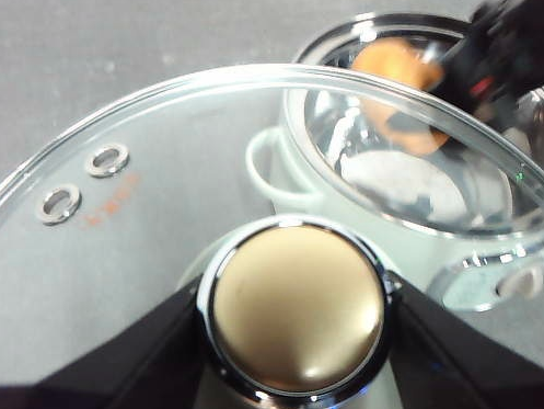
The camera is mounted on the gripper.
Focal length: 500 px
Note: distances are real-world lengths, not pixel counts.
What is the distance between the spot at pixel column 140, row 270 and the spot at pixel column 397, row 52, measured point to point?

Approx. 279 millimetres

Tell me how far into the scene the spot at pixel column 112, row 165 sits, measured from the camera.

Approx. 199 millimetres

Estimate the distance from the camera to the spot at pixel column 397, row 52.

Approx. 380 millimetres

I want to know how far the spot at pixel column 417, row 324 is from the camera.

Approx. 99 millimetres

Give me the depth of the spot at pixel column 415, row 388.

Approx. 101 millimetres

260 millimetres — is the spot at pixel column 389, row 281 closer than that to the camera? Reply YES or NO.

YES

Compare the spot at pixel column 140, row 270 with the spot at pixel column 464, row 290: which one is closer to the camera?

The spot at pixel column 464, row 290

